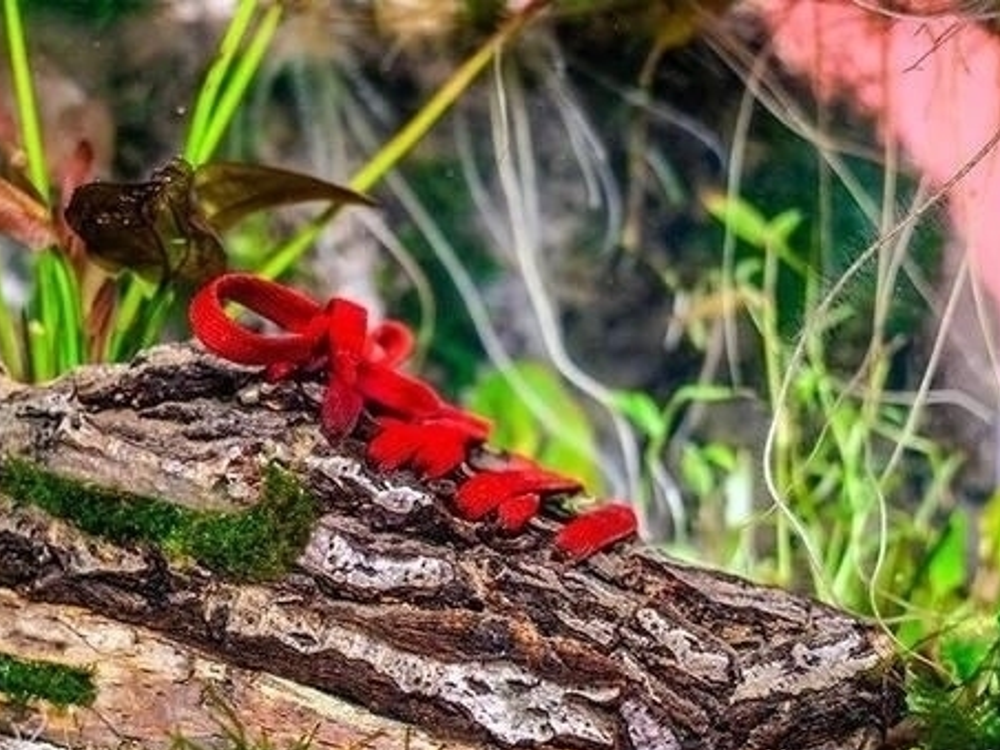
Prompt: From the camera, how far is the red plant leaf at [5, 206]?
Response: around 546 millimeters

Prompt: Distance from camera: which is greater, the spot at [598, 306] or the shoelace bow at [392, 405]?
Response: the spot at [598, 306]

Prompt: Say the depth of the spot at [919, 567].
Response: around 618 millimeters

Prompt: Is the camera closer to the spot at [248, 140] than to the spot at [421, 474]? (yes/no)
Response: no

